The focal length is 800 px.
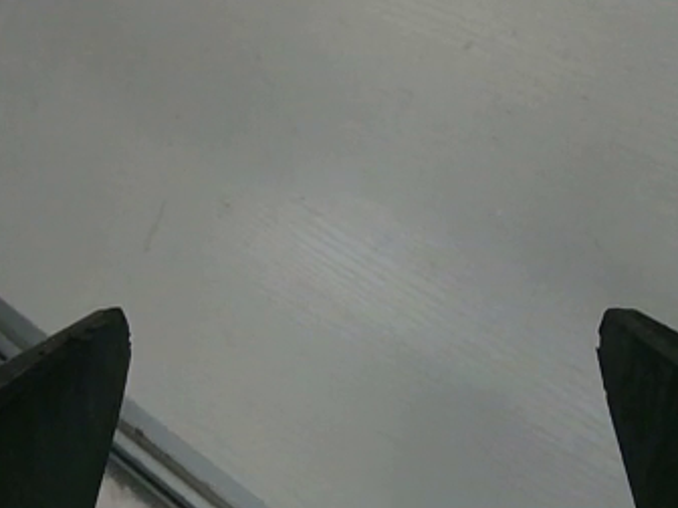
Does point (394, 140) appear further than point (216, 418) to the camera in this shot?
No

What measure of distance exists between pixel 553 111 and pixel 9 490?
25.4cm

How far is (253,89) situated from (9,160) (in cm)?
17.0

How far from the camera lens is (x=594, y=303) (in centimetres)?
30.0

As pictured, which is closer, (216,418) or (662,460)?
(662,460)

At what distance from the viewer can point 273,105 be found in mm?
371

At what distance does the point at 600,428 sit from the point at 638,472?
179 mm

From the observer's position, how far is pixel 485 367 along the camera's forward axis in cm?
32.1

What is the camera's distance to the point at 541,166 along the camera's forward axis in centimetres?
30.9

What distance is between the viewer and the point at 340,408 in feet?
1.16

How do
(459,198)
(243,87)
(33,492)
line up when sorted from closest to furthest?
(33,492) → (459,198) → (243,87)

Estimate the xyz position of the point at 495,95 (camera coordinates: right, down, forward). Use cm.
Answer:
(6.4, -6.5, 31.9)

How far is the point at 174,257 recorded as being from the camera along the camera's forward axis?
1.309 feet

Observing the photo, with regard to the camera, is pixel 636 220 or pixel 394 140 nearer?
pixel 636 220

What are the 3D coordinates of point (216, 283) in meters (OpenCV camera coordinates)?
(-0.058, 0.014, 0.386)

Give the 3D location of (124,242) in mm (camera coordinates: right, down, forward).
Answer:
(-111, -6, 415)

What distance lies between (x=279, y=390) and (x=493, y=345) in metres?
0.10

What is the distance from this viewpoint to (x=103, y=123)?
423 millimetres

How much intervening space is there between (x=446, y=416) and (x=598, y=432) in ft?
0.20

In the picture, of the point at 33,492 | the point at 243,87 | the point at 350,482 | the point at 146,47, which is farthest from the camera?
the point at 146,47

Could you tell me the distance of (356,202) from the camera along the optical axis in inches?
13.77

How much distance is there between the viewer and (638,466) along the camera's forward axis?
0.13 meters

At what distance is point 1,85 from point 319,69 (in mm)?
214
